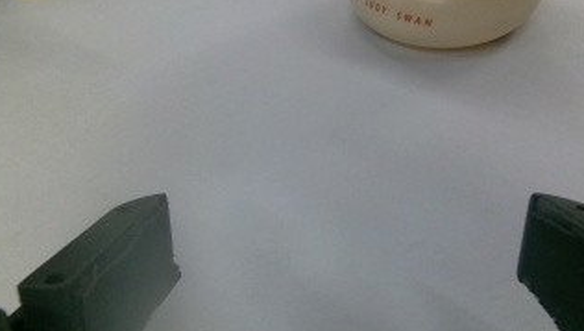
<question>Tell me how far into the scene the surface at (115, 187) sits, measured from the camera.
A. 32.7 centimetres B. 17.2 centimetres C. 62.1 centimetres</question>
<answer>B. 17.2 centimetres</answer>
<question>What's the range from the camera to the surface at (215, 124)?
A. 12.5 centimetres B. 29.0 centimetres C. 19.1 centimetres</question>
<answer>C. 19.1 centimetres</answer>
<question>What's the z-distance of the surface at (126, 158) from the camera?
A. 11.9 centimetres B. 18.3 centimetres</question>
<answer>B. 18.3 centimetres</answer>
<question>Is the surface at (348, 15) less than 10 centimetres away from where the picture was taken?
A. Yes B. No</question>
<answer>B. No</answer>
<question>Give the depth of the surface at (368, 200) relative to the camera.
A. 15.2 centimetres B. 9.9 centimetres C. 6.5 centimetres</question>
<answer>A. 15.2 centimetres</answer>
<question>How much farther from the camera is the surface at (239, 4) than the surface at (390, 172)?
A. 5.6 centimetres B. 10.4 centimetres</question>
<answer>B. 10.4 centimetres</answer>
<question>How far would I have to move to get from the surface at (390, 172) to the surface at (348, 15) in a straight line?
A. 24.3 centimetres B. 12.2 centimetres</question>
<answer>B. 12.2 centimetres</answer>
